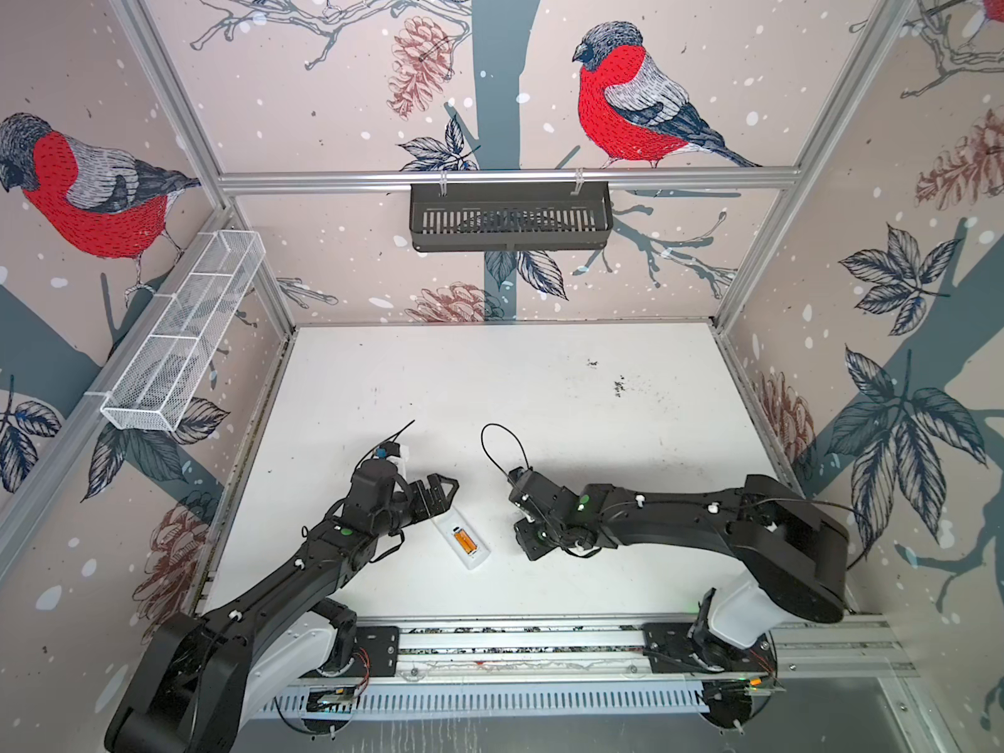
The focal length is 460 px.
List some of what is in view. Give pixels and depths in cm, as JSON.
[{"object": "white wire mesh basket", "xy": [154, 387], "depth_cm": 72.4}]
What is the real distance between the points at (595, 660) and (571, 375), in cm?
59.9
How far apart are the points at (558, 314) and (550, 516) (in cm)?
71.2
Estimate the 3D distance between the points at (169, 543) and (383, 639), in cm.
43.2
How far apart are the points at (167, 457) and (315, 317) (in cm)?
55.4
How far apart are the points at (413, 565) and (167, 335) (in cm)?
59.7
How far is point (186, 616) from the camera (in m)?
0.447
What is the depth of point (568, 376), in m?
1.130
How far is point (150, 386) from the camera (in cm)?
72.6
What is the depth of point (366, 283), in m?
1.204
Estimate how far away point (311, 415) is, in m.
1.077
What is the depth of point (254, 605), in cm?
48.2
